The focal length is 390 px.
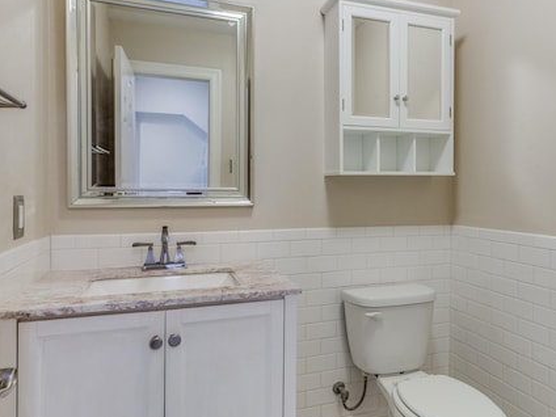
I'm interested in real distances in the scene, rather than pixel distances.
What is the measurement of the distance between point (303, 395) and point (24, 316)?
1239mm

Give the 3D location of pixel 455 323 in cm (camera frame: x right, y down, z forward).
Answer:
(96, 62, 201)

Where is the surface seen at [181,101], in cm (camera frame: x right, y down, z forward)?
(-41, -46, 170)

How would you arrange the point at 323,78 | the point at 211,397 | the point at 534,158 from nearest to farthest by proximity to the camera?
the point at 211,397 → the point at 534,158 → the point at 323,78

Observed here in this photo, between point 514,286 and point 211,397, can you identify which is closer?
point 211,397

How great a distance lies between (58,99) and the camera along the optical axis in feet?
5.20

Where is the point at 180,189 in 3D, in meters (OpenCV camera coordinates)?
(-0.41, -0.08, 1.69)

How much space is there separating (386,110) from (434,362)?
1.36m

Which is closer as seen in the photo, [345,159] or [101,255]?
[101,255]

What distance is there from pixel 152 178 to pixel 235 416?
969 mm

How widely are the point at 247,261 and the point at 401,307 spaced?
2.40ft

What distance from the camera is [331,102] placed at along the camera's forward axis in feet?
5.85

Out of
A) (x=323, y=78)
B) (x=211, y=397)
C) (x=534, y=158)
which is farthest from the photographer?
(x=323, y=78)

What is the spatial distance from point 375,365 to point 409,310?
29 centimetres

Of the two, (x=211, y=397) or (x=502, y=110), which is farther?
(x=502, y=110)

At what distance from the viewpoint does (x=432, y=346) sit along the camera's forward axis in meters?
2.02

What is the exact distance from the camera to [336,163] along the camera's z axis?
1737 mm

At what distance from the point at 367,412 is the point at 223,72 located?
178cm

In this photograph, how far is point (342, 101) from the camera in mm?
1710

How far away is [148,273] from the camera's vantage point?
5.08 ft

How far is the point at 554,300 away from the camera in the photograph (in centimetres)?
147

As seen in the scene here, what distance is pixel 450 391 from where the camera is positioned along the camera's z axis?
144 centimetres

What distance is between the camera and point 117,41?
1633mm
